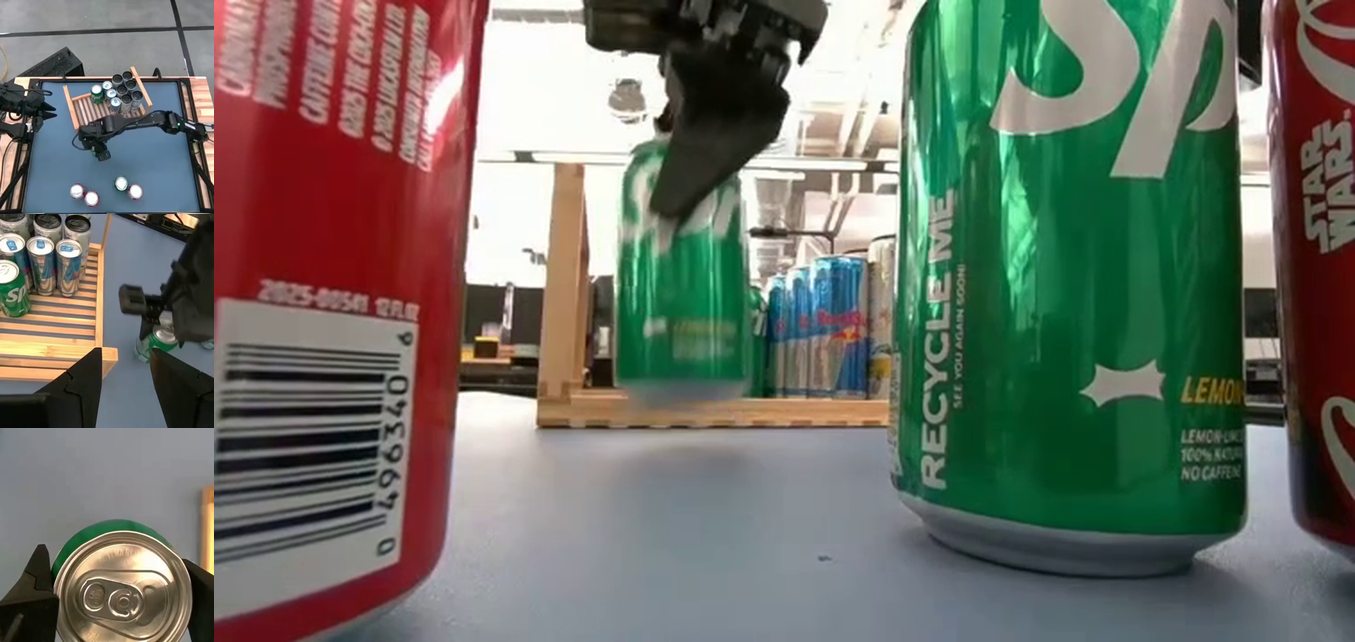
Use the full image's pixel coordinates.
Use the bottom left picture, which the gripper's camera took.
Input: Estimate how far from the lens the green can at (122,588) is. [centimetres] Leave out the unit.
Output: 8.1
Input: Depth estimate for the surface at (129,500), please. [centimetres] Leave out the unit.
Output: 21.1
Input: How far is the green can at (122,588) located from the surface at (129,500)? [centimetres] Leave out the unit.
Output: 14.4
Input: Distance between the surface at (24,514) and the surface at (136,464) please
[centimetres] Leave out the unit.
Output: 13.5
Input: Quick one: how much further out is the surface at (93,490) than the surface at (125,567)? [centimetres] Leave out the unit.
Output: 12.9
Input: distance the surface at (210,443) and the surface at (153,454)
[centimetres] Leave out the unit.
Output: 6.5
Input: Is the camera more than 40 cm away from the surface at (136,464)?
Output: no
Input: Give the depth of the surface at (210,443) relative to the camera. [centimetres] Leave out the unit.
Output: 20.7
